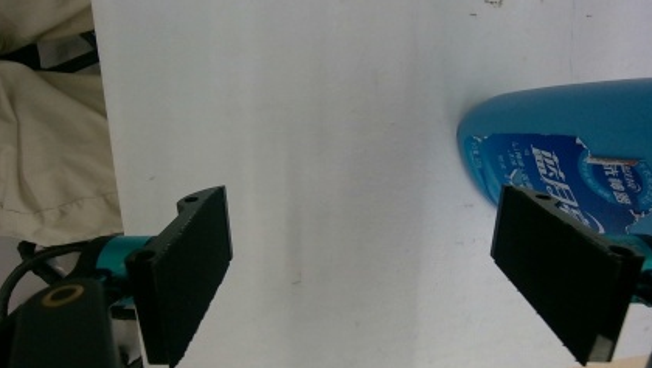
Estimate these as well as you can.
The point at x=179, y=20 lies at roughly 18.7cm from the camera.
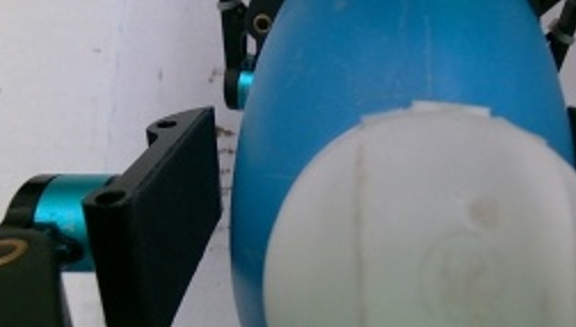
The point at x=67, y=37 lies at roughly 29.5cm from the camera.
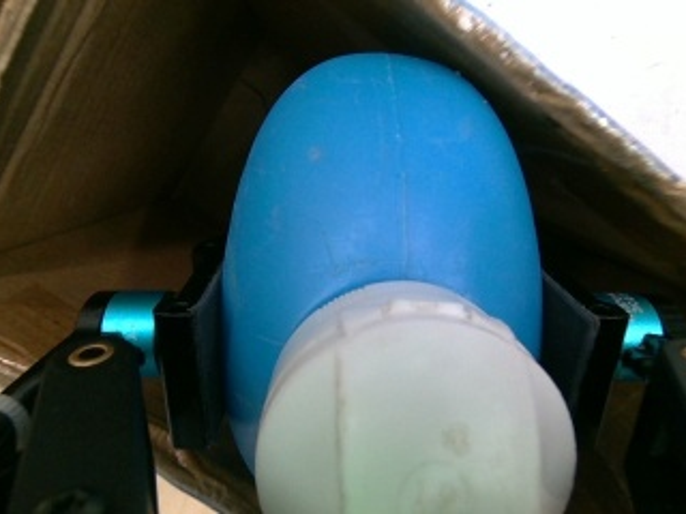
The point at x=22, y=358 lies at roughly 7.3cm from the camera.
